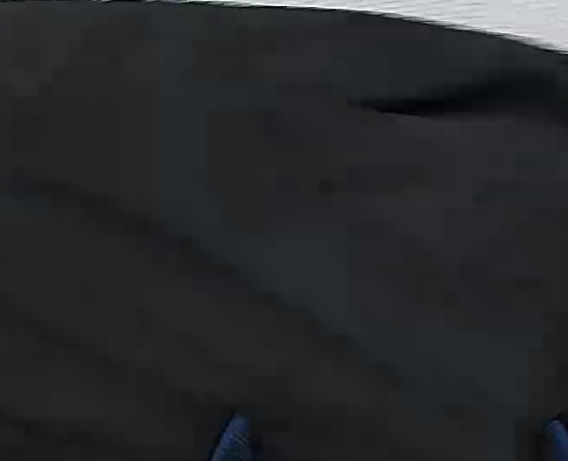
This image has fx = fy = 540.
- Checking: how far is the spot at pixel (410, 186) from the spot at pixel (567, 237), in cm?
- 5.3 cm.
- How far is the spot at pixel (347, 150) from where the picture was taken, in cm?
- 17.9 cm.
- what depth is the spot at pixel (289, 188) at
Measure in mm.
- 170 mm.
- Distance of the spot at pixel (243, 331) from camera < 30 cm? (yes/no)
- Yes.
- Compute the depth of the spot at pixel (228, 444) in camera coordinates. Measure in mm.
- 112 mm.
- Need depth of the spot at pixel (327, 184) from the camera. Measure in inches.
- 6.7 in.
